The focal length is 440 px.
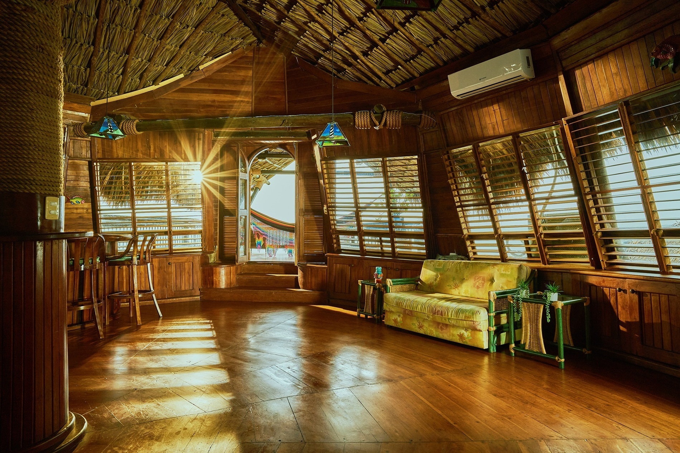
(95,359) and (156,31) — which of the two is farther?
(156,31)

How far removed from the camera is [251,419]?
294 cm

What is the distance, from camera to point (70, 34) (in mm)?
5629

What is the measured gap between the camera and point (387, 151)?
6.72 m

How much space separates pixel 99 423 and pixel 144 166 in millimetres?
5566

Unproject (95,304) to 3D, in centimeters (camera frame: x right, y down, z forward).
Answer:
(-291, 93, 522)

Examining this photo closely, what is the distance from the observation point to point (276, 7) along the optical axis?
20.8ft

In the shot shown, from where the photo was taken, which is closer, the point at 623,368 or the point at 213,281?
the point at 623,368

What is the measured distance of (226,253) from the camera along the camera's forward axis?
862 centimetres

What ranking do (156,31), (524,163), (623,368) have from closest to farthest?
(623,368), (524,163), (156,31)

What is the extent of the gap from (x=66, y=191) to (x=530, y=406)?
743cm

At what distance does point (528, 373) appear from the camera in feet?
12.9

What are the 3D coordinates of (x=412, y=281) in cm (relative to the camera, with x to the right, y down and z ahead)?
(99, 75, 600)

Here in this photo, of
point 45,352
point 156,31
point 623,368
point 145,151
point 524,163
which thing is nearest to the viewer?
point 45,352

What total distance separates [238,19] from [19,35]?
193 inches

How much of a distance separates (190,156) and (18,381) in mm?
5843

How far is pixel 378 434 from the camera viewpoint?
274 cm

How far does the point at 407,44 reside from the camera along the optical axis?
5.60 m

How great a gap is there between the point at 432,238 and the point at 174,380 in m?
4.16

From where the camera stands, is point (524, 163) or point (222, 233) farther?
point (222, 233)

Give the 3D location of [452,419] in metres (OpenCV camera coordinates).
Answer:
(0.75, 1.30, 2.95)

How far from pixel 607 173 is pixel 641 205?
0.45 m

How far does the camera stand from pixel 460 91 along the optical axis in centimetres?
520
